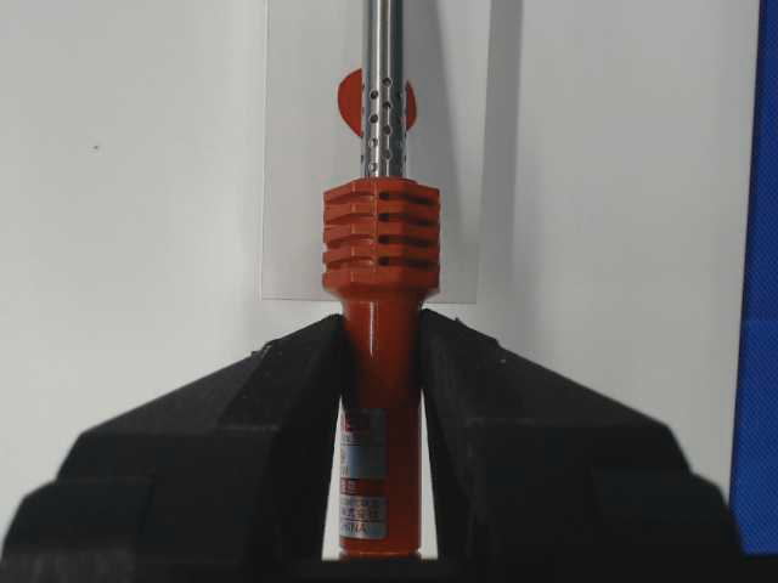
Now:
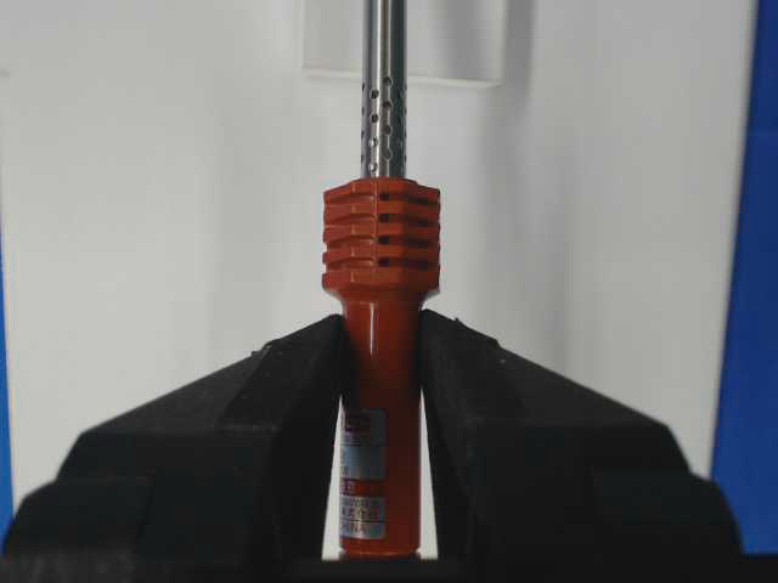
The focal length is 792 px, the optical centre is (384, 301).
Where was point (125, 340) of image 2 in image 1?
out of view
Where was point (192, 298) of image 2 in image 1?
hidden
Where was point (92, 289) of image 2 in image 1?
hidden
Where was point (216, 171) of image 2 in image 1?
hidden
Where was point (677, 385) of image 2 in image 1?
out of view
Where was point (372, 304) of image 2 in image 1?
moved
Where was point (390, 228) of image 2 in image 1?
moved
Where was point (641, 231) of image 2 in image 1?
hidden
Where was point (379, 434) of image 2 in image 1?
moved
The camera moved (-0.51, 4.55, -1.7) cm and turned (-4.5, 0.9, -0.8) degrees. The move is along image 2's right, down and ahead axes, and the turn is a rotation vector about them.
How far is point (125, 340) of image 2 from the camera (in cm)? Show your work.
Match in image 1: out of view, so can't triangulate
Depth: about 22.5 cm
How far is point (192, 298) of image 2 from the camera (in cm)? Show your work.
Match in image 1: hidden, so can't triangulate
Depth: about 22.4 cm
